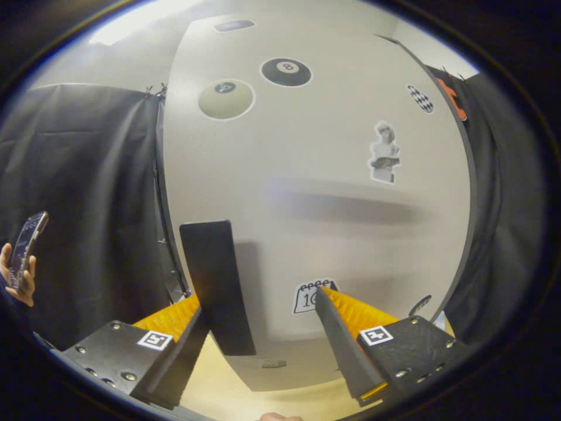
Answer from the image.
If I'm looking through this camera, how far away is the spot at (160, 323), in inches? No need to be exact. Approximately 3 in.
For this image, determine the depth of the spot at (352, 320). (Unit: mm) I'd say 90 mm.
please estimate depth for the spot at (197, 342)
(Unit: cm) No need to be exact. About 8 cm.
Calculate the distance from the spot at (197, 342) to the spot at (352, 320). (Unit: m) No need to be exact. Somewhere around 0.09 m.
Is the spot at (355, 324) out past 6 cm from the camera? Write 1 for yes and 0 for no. 1
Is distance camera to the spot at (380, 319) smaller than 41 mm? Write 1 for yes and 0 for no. 0
